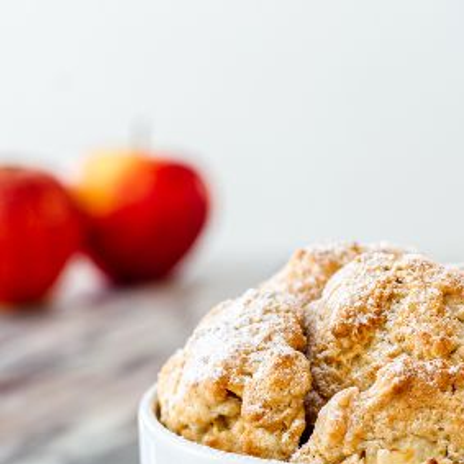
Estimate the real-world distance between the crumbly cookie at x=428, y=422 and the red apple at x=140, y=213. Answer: around 0.65 m
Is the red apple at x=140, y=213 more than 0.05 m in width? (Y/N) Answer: Y
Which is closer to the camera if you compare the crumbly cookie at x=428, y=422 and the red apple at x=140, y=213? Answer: the crumbly cookie
